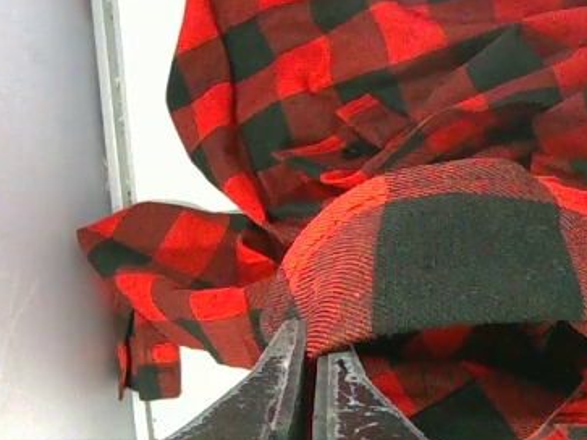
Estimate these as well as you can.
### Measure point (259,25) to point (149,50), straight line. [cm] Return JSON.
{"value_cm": 9.5}

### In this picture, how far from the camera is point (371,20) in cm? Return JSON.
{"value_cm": 40.8}

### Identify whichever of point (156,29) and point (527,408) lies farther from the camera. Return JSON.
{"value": "point (156,29)"}

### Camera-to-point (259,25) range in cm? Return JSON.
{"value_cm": 45.0}

